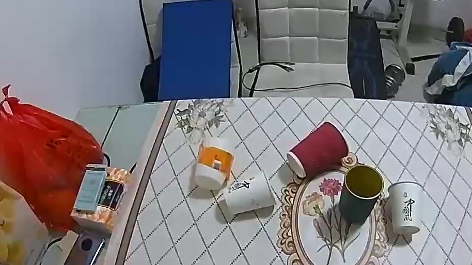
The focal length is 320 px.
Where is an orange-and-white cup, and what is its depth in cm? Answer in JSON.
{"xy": [216, 156], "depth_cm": 62.5}
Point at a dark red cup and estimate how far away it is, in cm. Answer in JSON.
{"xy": [321, 150], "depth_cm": 61.7}
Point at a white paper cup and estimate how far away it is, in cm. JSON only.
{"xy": [405, 201], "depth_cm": 54.2}
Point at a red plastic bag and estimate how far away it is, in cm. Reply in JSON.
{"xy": [43, 152], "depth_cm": 56.2}
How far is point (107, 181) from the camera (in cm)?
62.7
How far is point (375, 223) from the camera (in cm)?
58.6
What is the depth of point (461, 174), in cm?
63.2
